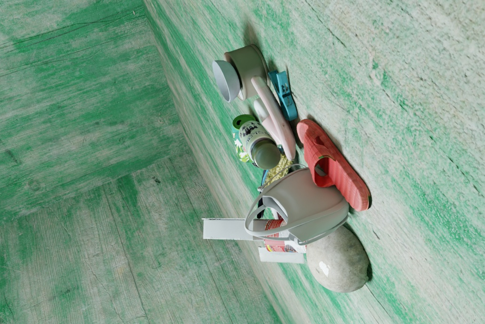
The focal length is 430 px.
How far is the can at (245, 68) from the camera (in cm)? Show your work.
Opposite edges: (239, 48), (256, 94)
Actual size across the line of sight ≈ 12.6 cm
Size in the image = √((256 - 239)² + (94 - 48)²) = 49 px
Distance = focal length · actual size / size in the image = 430 · 12.6 / 49 = 110.6 cm
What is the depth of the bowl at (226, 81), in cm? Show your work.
Opposite edges: (216, 60), (232, 101)
Actual size across the line of sight ≈ 10.8 cm
Size in the image = √((232 - 216)² + (101 - 60)²) = 44 px
Distance = focal length · actual size / size in the image = 430 · 10.8 / 44 = 105.5 cm
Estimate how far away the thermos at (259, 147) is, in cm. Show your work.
Opposite edges: (243, 124), (275, 167)
Actual size across the line of sight ≈ 14.0 cm
Size in the image = √((275 - 243)² + (167 - 124)²) = 54 px
Distance = focal length · actual size / size in the image = 430 · 14.0 / 54 = 111.5 cm
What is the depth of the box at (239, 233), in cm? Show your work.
Opposite edges: (203, 237), (294, 242)
Actual size across the line of sight ≈ 27.3 cm
Size in the image = √((294 - 203)² + (242 - 237)²) = 91 px
Distance = focal length · actual size / size in the image = 430 · 27.3 / 91 = 129.0 cm
